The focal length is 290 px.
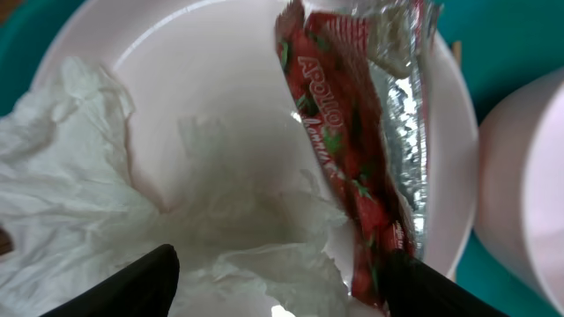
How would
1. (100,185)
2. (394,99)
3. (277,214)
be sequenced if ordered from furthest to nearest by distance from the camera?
(277,214)
(100,185)
(394,99)

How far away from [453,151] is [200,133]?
0.375 feet

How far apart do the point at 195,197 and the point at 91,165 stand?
0.145ft

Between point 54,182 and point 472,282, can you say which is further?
point 472,282

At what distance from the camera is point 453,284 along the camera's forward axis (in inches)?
2.69

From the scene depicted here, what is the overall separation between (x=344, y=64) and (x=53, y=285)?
13.5cm

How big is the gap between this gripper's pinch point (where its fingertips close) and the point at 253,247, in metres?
0.04

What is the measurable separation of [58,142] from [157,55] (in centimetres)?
5.3

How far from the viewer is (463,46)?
5.55 inches

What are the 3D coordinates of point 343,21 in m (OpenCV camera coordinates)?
(0.020, -0.045, 0.094)

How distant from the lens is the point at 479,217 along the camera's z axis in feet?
0.40

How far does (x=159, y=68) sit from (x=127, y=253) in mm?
80

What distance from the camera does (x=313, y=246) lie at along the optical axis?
133 mm

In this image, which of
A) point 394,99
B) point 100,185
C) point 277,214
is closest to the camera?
point 394,99

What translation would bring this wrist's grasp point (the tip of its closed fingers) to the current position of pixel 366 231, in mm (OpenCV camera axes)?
(31, -8, 8)

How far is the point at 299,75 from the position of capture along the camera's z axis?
0.403ft

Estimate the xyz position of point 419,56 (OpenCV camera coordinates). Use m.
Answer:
(0.049, -0.037, 0.102)

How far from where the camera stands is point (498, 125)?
11.7 cm

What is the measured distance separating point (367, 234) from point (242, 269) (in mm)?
60

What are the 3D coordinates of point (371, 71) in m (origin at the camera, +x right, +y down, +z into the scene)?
(0.028, -0.028, 0.092)

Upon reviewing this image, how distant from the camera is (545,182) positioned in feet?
0.36

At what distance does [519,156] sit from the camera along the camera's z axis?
0.319 ft

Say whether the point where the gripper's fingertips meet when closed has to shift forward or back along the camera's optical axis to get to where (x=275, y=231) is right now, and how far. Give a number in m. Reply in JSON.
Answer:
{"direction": "forward", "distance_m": 0.040}

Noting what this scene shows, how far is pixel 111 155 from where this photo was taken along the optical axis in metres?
0.12

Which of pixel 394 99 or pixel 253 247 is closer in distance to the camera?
pixel 394 99

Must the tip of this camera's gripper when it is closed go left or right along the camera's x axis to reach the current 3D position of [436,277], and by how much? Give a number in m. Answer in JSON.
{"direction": "right", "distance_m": 0.040}
